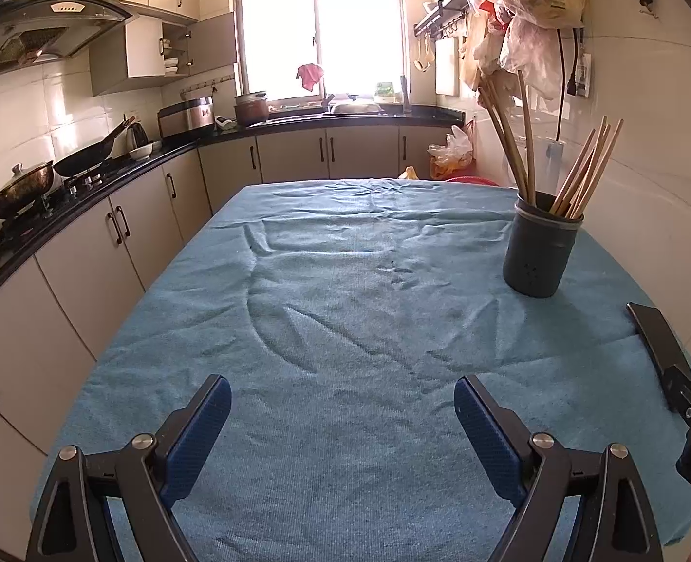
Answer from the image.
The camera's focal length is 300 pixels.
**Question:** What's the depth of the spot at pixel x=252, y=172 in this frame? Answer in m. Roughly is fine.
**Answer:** 1.50

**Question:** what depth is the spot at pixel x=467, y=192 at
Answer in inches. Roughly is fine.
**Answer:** 22

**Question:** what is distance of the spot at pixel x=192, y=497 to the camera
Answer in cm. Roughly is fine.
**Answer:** 13

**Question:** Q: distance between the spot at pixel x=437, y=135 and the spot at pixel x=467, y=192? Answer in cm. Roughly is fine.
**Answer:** 100

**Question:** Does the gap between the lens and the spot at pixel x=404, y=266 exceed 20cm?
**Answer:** yes

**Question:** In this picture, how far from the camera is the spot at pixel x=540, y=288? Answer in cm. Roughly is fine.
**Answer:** 28

